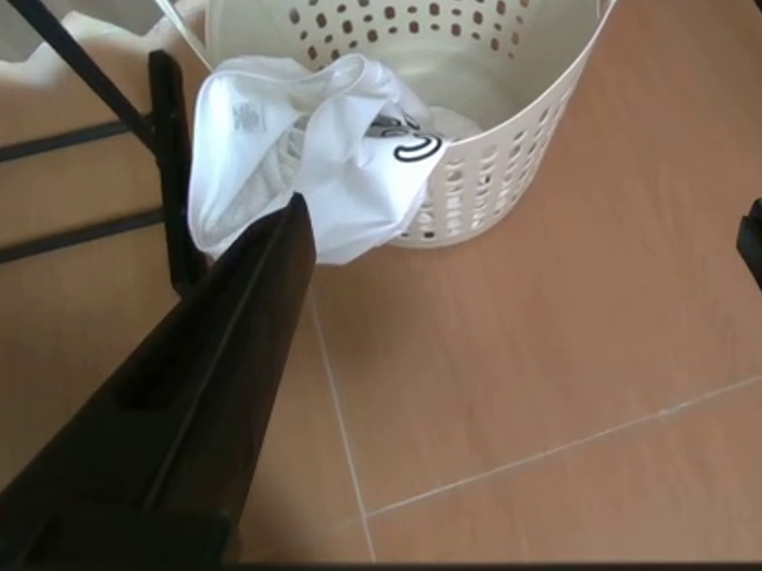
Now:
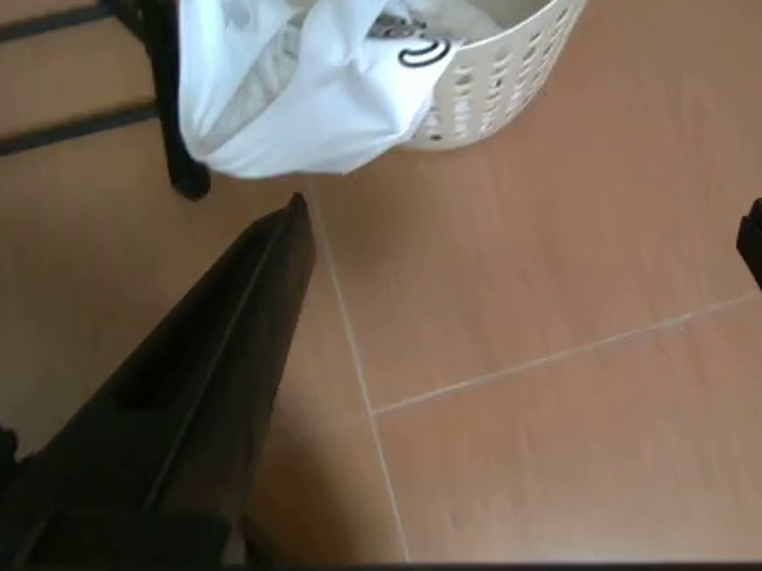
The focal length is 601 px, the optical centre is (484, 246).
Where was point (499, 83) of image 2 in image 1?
[487, 179]
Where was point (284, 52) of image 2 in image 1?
[288, 152]
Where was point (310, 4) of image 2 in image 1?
[313, 108]
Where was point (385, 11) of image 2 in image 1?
[382, 113]
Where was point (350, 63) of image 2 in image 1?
[350, 159]
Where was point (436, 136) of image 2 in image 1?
[430, 233]
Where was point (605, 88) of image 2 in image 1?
[588, 187]
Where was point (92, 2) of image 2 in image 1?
[110, 119]
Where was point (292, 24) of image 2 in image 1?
[296, 126]
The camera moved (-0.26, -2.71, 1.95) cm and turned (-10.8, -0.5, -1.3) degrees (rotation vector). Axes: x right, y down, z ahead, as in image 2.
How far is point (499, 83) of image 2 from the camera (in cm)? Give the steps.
In image 1: (487, 179)
Lens distortion: small
With the camera's turn undone = (487, 179) rotated by (10.8, 0.5, 1.3) degrees = (495, 61)
Disparity in y = 61 − 83 = -22 px
Pixels from centre = 61 − 246 = -185 px
Depth = (focal length × move down − pixels from centre × move ahead) ÷ disparity = (601 × (-2.71) − (-185) × 1.95) ÷ (-22) = (-1628.71 − (-360.75)) ÷ (-22) = -1267.96 ÷ (-22) = 57.6 cm
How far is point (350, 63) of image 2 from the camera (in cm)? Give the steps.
In image 1: (350, 159)
Lens distortion: small
With the camera's turn undone = (350, 159) rotated by (10.8, 0.5, 1.3) degrees = (353, 36)
Disparity in y = 36 − 63 = -27 px
Pixels from centre = 36 − 246 = -210 px
Depth = (focal length × move down − pixels from centre × move ahead) ÷ disparity = (601 × (-2.71) − (-210) × 1.95) ÷ (-27) = (-1628.71 − (-409.5)) ÷ (-27) = -1219.21 ÷ (-27) = 45.2 cm
